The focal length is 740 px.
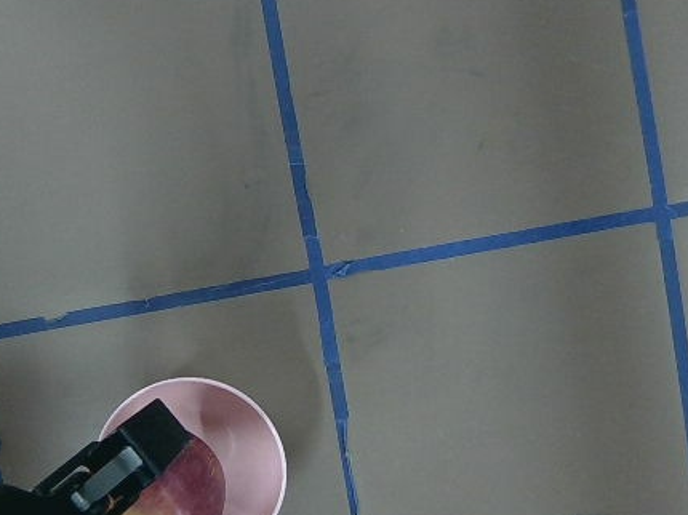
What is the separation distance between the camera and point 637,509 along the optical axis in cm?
52.5

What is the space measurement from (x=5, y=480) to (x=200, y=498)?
0.176 meters

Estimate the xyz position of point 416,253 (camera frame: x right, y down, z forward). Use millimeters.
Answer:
(49, -3, 510)

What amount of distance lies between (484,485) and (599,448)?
0.083 meters

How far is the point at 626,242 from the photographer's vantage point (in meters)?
0.519

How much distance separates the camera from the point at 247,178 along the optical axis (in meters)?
0.500

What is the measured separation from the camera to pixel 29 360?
0.492m

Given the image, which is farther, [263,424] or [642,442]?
[642,442]

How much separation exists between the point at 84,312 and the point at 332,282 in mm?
170

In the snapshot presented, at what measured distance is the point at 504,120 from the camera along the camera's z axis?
1.677 ft

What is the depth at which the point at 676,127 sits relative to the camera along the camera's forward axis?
520 millimetres

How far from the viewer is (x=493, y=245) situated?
513mm

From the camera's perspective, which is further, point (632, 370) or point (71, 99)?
point (632, 370)

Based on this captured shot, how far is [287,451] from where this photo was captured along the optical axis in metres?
0.508

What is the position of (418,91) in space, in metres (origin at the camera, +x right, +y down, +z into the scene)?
(0.049, -0.111, 0.506)

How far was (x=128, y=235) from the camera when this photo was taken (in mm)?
495

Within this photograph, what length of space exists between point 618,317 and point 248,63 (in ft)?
0.996

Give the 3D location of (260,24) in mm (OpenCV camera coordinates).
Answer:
(-56, -156, 497)

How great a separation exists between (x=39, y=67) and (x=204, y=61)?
4.37 inches

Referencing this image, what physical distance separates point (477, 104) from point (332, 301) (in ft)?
0.539
